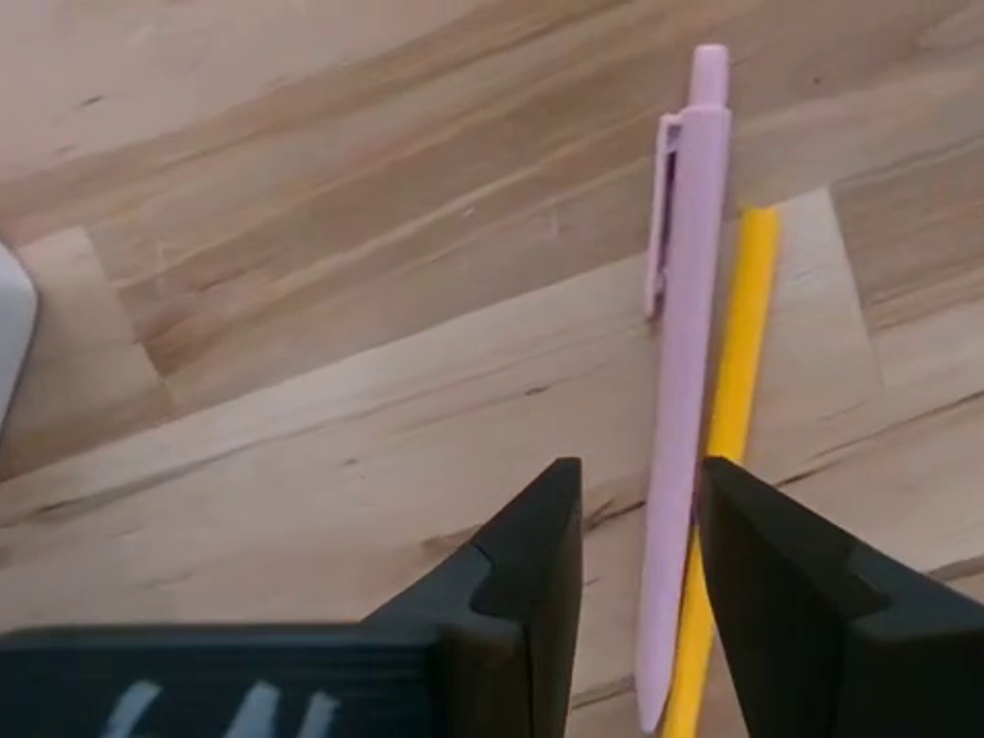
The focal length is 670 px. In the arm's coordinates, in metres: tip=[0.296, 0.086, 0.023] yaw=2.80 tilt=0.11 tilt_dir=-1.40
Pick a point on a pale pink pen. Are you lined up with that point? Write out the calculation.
Pale pink pen: pixel (681, 349)
Going straight down, the gripper lands at: (641, 418)
Offset right in the image ≈ 0.007 m
Offset up in the image ≈ 0.015 m
Image right, in the arm's axes = (cos(yaw), sin(yaw)) = (cos(2.80), sin(2.80)) = (-0.942, 0.335)
Image up, in the arm's axes = (-sin(yaw), cos(yaw)) = (-0.335, -0.942)
Move = offset right * image right + offset up * image up = 0.007 * (-0.942, 0.335) + 0.015 * (-0.335, -0.942) = (-0.012, -0.012) m
Target = tip + move = (0.296, 0.086) + (-0.012, -0.012) = (0.284, 0.074) m
Distance to move = sqrt((-0.012)^2 + (-0.012)^2) = 0.017 m
Lined up (within 0.02 m)? 0.017 < 0.02, so yes
